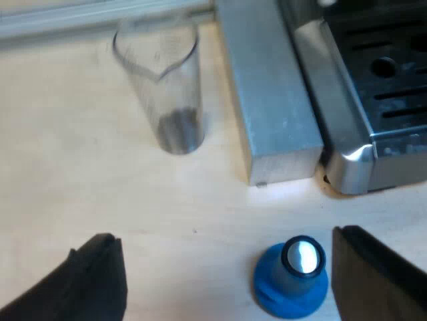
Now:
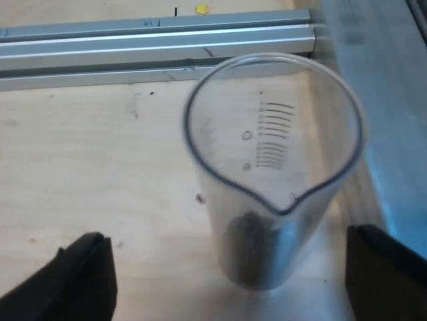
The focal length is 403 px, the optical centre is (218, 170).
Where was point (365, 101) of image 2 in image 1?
[237, 34]
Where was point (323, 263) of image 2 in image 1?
[223, 139]
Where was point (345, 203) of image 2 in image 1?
[235, 101]
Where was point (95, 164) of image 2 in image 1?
[73, 95]
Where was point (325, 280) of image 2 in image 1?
[224, 148]
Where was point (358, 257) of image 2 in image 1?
on the gripper
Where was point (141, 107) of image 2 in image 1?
[100, 54]
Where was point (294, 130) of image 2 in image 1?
[206, 60]
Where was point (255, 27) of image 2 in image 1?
out of view
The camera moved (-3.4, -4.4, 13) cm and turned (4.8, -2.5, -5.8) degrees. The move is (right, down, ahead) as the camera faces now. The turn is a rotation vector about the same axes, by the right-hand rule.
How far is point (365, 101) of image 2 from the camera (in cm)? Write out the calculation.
In image 1: (237, 34)
Lens distortion: small
Without the rotation = (237, 34) rotated by (-4.8, 2.5, 5.8) degrees = (266, 74)
Parallax in x = 266 - 365 = -99 px
Pixels from centre = 266 - 218 = 48 px
Depth = (focal length * move right - pixels from centre * move ahead) / parallax = (403 * (-3.4) - 48 * 13) / (-99) = (-1370.2 - 624) / (-99) = -1994.2 / (-99) = 20.1 cm
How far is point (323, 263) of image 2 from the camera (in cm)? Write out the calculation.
In image 1: (223, 139)
Lens distortion: small
Without the rotation = (223, 139) rotated by (-4.8, 2.5, 5.8) degrees = (242, 174)
Parallax in y = 174 - 263 = -89 px
Pixels from centre = 174 - 170 = 4 px
Depth = (focal length * move down - pixels from centre * move ahead) / parallax = (403 * (-4.4) - 4 * 13) / (-89) = (-1773.2 - 52) / (-89) = -1825.2 / (-89) = 20.5 cm
